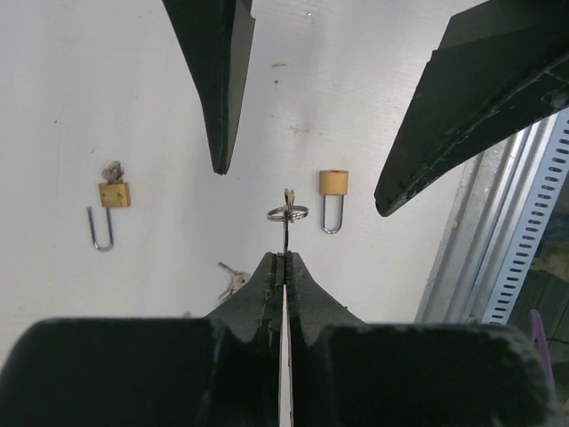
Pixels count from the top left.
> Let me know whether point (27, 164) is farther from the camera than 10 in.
yes
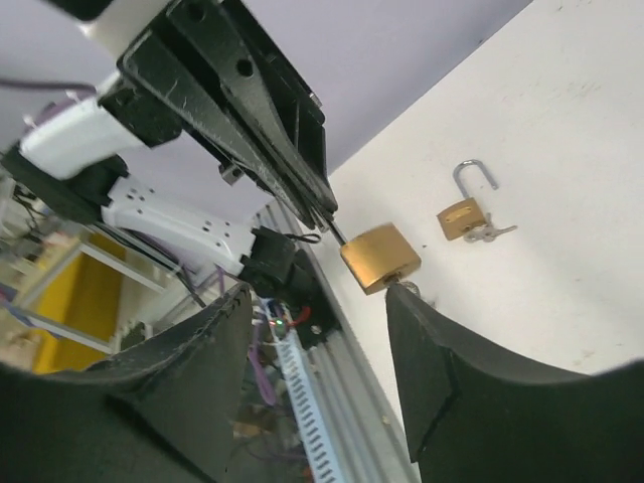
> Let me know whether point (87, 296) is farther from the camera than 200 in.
no
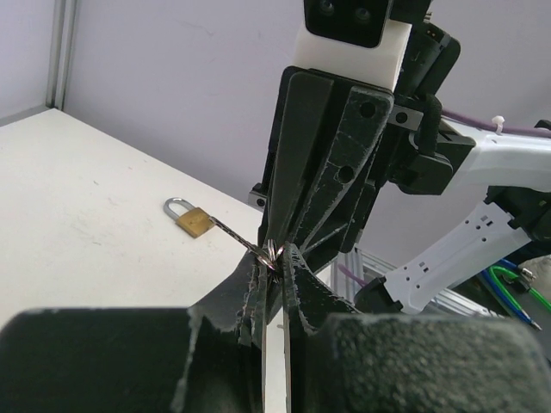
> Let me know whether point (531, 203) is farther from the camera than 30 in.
no
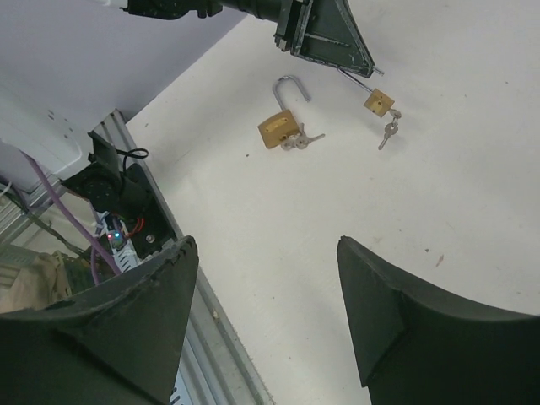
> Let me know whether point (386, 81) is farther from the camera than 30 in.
no
